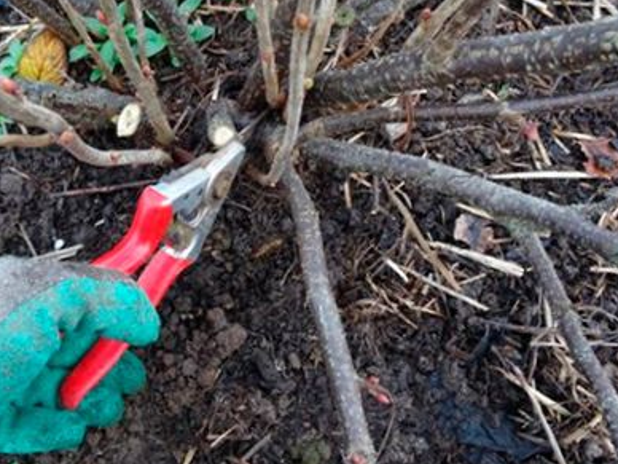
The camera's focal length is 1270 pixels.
measured depth of the pruning shears	798mm
